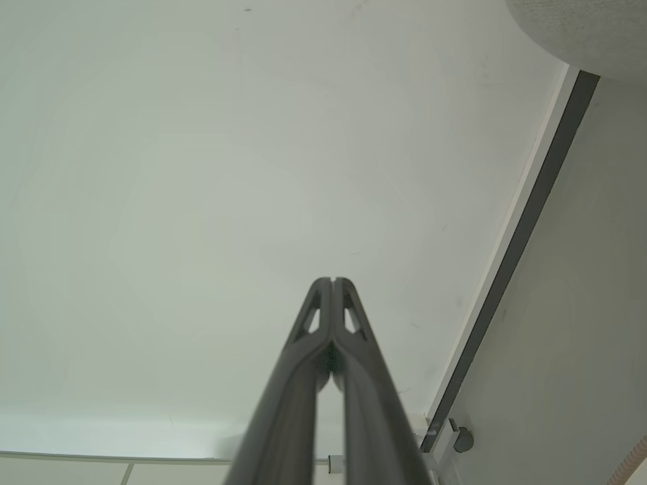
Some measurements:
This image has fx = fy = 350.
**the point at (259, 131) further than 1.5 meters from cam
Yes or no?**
no

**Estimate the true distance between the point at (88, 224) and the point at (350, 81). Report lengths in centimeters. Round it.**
about 56 centimeters

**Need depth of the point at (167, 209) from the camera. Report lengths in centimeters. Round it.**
about 67 centimeters

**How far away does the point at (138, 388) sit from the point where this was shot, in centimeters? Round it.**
about 91 centimeters

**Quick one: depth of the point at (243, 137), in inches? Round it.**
about 24 inches

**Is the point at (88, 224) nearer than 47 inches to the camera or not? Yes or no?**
yes

